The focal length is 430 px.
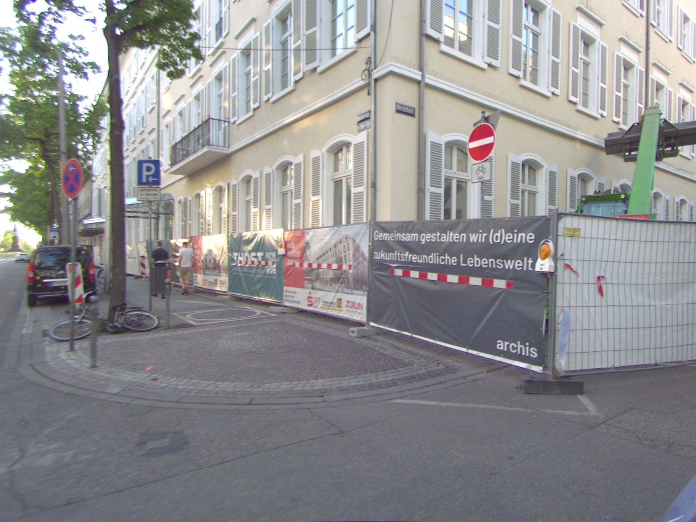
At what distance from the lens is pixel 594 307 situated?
5031 millimetres

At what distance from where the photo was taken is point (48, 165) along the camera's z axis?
23.3m

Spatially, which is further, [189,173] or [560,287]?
[189,173]

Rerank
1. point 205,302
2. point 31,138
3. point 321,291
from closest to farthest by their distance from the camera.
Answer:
point 321,291
point 205,302
point 31,138

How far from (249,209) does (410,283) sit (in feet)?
29.9

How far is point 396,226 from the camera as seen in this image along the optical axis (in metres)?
7.16

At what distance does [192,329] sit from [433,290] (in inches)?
190

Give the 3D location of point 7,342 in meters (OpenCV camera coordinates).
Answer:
(-5.95, 1.36, 7.84)

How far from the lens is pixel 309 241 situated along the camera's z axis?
9.64m

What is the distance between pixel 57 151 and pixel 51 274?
13.3 metres

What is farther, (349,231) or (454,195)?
(454,195)

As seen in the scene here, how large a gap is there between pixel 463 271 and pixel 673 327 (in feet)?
8.95

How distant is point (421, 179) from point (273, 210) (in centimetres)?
530

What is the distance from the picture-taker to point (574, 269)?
4878 mm

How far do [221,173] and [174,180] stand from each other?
6487mm

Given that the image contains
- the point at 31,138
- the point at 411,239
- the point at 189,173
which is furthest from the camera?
the point at 31,138

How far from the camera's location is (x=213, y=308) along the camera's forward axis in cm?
1118

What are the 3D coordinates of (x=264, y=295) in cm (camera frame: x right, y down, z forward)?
(-221, 87, 1161)

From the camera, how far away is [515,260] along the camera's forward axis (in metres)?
5.27

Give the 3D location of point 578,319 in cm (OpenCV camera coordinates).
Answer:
(270, 66, 495)

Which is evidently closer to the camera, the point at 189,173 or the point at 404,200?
the point at 404,200

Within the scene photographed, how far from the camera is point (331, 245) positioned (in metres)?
8.91

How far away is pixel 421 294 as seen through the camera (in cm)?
666
